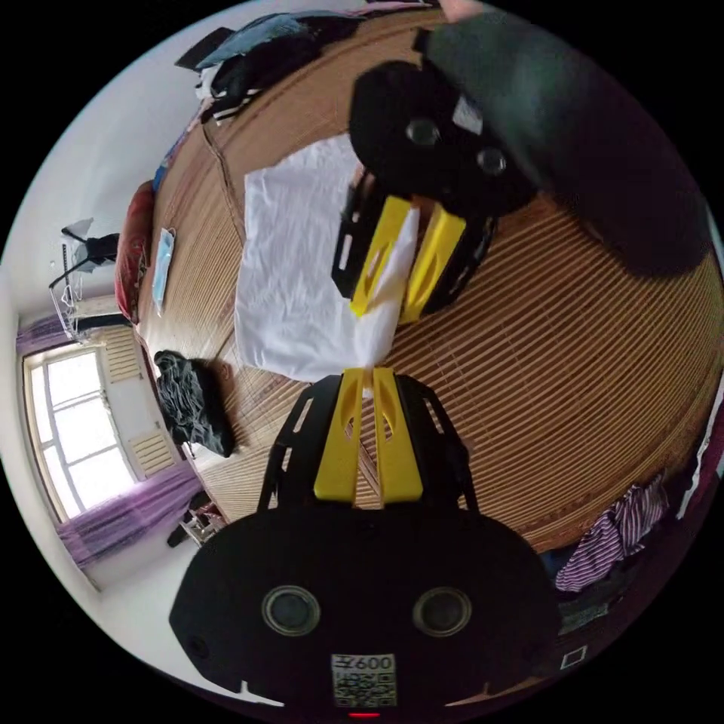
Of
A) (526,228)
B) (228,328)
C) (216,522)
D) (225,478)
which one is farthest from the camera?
(216,522)

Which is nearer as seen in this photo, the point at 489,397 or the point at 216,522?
the point at 489,397

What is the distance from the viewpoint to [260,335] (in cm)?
34.9

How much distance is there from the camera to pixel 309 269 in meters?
0.293

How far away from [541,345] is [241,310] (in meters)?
0.481

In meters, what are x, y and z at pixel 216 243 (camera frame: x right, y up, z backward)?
(-0.367, 0.308, -0.390)

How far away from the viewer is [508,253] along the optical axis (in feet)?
0.676

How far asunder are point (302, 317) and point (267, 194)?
25.1cm

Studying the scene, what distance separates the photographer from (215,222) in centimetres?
38.1

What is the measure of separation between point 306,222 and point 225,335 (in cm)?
33.4

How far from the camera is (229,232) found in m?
0.362

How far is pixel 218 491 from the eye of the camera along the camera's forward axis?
0.773 meters

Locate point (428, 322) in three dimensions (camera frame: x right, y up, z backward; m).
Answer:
(0.081, 0.060, -0.264)

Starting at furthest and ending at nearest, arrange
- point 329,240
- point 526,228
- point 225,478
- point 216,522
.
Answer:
point 216,522 → point 225,478 → point 329,240 → point 526,228

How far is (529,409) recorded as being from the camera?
24.2 centimetres

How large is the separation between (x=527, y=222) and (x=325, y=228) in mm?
280

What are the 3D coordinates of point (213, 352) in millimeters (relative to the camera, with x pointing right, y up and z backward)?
(-410, 43, -483)

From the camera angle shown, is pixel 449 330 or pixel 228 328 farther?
pixel 228 328

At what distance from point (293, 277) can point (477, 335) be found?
0.922 feet

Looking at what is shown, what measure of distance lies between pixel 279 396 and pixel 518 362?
1.356 feet

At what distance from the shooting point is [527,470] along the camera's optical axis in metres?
0.255

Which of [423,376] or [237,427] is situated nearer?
[423,376]

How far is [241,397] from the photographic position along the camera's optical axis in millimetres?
465
